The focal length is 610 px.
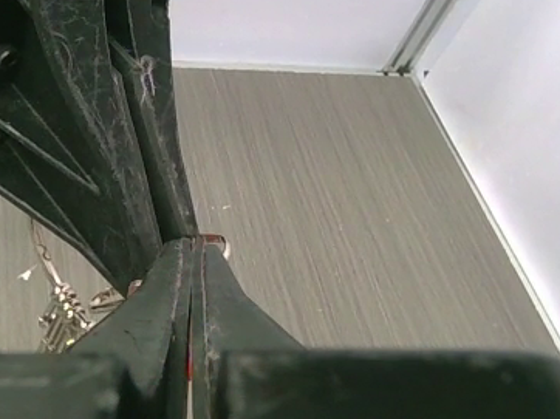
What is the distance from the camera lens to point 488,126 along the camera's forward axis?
0.89 m

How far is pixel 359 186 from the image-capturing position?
0.82 meters

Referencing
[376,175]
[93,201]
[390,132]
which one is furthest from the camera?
[390,132]

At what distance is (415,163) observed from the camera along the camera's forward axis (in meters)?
0.89

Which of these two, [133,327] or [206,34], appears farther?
[206,34]

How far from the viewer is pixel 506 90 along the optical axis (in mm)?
859

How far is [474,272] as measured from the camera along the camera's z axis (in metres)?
0.80

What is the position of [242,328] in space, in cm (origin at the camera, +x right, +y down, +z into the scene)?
(-0.6, 1.8, 9.1)

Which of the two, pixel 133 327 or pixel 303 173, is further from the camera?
pixel 303 173

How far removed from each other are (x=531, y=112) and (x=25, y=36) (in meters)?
0.78

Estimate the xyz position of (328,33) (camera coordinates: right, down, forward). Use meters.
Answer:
(0.074, -0.276, 0.955)

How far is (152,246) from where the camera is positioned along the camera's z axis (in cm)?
16.4

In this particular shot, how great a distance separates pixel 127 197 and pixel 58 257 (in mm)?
504

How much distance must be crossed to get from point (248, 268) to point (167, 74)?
537 millimetres

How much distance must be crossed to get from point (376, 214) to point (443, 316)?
0.15 meters

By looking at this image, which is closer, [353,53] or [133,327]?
[133,327]

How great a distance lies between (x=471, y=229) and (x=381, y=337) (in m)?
0.23

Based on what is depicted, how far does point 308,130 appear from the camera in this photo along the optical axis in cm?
85.7

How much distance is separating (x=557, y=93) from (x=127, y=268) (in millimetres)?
741

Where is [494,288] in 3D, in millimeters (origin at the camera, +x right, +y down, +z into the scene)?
(262, 97, 794)

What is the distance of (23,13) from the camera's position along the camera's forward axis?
0.15 meters

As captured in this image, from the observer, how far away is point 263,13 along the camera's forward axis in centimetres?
88.7

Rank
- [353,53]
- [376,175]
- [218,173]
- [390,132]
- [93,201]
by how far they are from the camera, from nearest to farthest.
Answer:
[93,201] < [218,173] < [376,175] < [390,132] < [353,53]
